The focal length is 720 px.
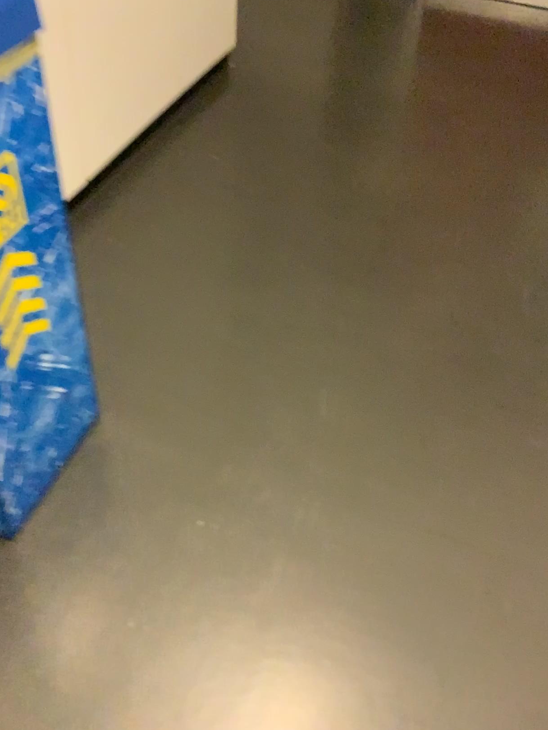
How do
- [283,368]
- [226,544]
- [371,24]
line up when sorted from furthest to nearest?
[371,24]
[283,368]
[226,544]

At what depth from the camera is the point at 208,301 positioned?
6.74 feet

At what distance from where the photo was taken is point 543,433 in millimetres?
1784

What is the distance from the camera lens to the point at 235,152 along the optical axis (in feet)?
8.78

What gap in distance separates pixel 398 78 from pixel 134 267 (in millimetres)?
1771

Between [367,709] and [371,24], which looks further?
[371,24]

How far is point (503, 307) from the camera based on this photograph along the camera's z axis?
213 cm

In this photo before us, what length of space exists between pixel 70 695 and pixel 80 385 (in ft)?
2.05

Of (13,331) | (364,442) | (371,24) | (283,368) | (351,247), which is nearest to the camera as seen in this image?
(13,331)

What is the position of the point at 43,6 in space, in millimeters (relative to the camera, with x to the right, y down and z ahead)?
(-586, -909, 1827)

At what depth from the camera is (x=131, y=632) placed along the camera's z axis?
1348 millimetres

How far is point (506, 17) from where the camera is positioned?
12.9 feet

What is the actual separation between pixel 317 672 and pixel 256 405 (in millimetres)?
662

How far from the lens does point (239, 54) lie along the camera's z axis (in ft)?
10.9

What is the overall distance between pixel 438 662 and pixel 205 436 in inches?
27.6

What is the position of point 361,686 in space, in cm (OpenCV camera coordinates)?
(16, 58, 131)

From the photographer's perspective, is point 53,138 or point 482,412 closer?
point 482,412

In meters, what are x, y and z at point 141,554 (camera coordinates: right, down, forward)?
(-0.27, 0.39, 1.47)

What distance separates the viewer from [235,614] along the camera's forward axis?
1391 mm

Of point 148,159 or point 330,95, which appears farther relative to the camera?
point 330,95

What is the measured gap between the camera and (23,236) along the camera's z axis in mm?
1203

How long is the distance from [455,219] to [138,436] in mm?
1378

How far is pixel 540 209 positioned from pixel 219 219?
1.13 m
